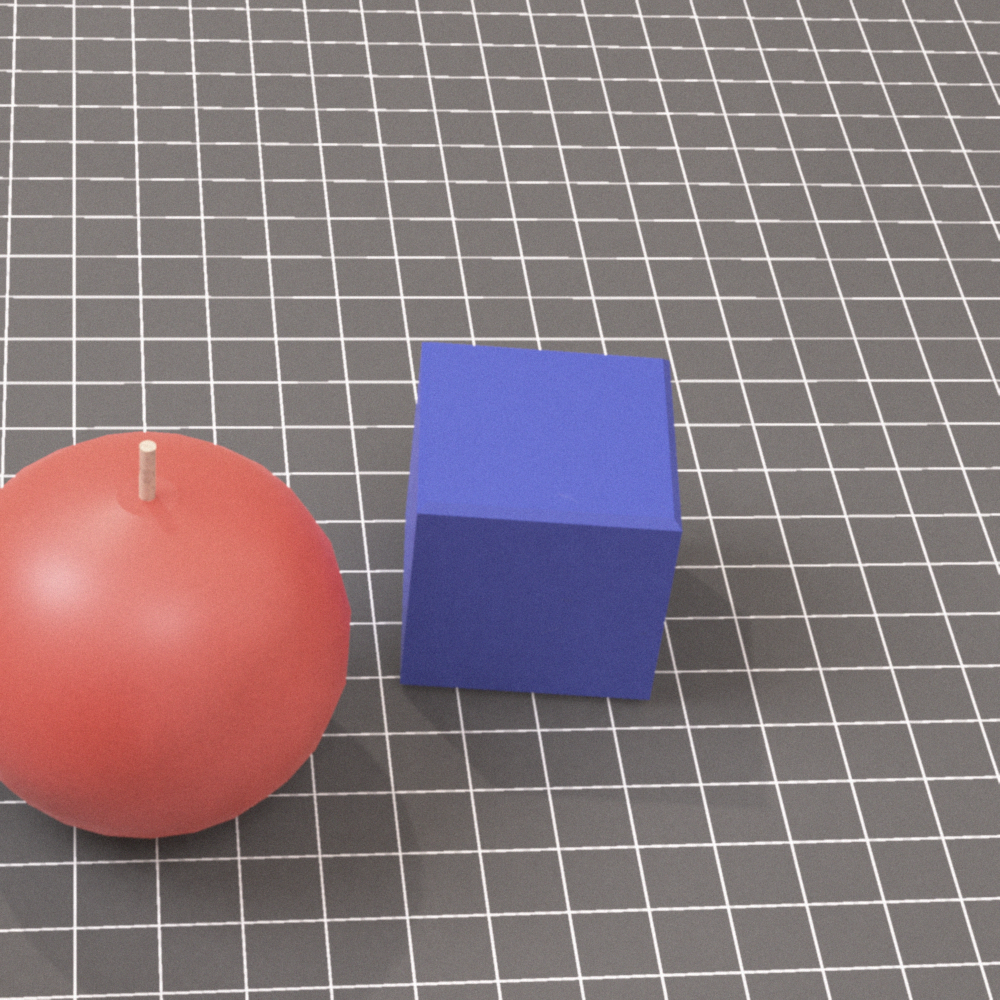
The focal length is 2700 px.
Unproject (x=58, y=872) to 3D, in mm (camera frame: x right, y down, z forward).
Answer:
(-71, 60, 431)

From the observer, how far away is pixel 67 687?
40.0 cm

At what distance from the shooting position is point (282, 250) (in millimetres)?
555

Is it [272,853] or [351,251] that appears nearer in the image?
[272,853]

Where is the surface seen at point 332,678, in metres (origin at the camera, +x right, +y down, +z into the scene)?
(-0.026, 0.028, 0.420)

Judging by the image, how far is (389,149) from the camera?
1.916 ft

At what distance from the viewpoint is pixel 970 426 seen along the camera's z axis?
0.534m

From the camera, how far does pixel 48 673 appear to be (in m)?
0.400

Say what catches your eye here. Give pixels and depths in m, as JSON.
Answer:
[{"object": "cube", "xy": [539, 521], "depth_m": 0.440}]

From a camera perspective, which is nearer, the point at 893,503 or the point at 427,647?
the point at 427,647

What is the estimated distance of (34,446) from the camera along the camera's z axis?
50.4 cm

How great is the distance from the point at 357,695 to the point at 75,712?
7.6 centimetres

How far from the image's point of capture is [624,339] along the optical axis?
0.544m

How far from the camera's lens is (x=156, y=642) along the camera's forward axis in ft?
1.308

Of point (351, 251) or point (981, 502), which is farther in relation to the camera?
point (351, 251)

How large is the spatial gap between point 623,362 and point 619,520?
40mm

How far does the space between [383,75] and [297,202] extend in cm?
5.2

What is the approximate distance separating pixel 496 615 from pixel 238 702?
0.065 m
